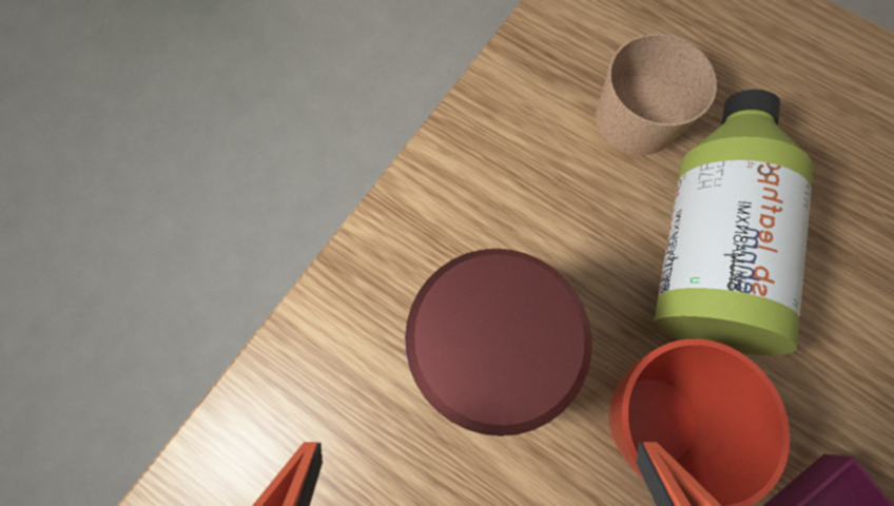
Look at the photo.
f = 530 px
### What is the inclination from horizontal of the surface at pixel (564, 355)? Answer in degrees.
0 degrees

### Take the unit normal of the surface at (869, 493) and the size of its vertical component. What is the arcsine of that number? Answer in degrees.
0 degrees

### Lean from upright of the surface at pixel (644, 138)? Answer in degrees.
5 degrees

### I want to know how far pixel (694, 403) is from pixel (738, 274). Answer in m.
0.083 m

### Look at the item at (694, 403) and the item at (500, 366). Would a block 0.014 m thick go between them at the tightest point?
Yes

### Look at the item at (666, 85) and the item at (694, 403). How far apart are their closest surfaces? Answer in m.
0.127 m

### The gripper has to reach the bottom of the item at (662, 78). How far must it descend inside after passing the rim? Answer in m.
0.036 m

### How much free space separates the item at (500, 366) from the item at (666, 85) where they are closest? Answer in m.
0.126 m

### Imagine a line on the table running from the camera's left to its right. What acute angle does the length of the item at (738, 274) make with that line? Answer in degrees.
74 degrees

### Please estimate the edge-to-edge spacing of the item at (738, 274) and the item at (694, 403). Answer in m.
0.012 m

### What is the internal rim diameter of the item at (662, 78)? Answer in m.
0.061 m

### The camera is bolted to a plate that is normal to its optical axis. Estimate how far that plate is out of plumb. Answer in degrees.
73 degrees

